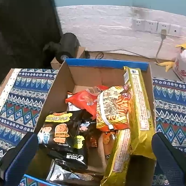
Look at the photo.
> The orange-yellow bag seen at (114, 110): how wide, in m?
about 0.060 metres
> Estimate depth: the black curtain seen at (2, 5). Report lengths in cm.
about 41.5 centimetres
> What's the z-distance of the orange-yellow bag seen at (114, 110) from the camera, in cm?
about 24.6 centimetres
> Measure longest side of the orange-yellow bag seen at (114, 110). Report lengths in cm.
about 8.5 centimetres
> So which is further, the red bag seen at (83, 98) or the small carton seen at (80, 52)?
the small carton
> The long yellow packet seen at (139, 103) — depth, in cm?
about 24.3 centimetres
